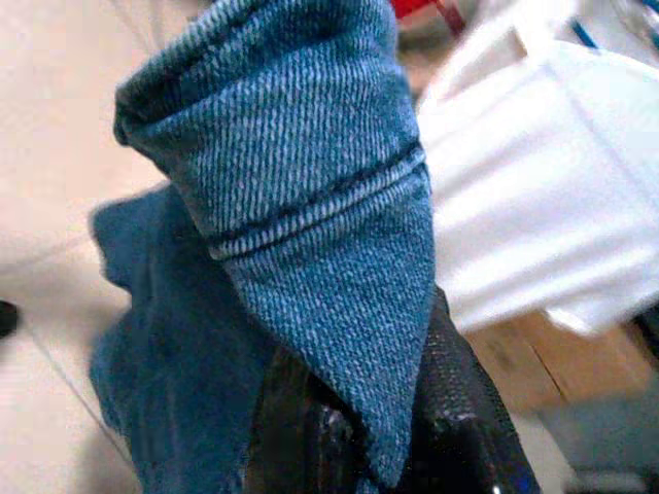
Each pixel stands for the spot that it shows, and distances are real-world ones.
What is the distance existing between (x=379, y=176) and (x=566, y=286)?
616 millimetres

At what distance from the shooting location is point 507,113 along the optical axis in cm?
49.5

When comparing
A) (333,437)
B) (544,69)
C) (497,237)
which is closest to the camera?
(333,437)

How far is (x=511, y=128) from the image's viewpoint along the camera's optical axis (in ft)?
1.640

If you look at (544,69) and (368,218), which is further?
(544,69)

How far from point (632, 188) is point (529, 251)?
5.63 inches

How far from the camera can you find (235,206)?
2.39 inches

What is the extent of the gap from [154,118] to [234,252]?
0.99 inches

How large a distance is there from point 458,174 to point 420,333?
52.6 centimetres

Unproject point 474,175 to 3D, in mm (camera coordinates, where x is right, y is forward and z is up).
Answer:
(192, 547, 90)

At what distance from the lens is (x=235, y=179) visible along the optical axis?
0.060 m

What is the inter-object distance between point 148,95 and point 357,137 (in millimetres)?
32

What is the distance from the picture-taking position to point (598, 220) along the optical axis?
0.525 meters

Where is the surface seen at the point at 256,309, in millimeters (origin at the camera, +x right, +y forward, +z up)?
(-11, 60, -10)

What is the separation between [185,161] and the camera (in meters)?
0.063

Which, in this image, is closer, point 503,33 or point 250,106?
point 250,106

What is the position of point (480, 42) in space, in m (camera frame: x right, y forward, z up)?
(0.184, 0.501, 0.245)

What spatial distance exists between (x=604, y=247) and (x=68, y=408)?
0.815m

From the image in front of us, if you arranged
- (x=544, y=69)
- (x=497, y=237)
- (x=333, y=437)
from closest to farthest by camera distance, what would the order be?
1. (x=333, y=437)
2. (x=544, y=69)
3. (x=497, y=237)

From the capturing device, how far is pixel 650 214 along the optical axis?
0.500 meters

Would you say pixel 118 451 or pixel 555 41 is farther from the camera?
pixel 118 451

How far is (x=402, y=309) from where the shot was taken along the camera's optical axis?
0.061 m

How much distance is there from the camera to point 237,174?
6.0cm
